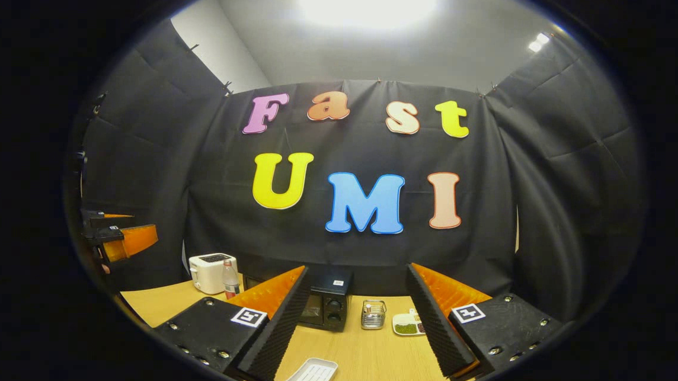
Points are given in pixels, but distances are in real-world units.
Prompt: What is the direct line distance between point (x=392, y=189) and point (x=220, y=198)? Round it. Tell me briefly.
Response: Somewhere around 90 centimeters.

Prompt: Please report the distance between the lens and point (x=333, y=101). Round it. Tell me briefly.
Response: Depth: 95 centimeters.

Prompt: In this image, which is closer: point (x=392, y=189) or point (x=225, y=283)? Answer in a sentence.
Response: Pretty sure it's point (x=225, y=283).

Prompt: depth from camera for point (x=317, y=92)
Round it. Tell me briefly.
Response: 99 centimeters from the camera.

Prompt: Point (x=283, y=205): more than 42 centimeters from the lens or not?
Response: yes

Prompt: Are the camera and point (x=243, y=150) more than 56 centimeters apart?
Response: yes

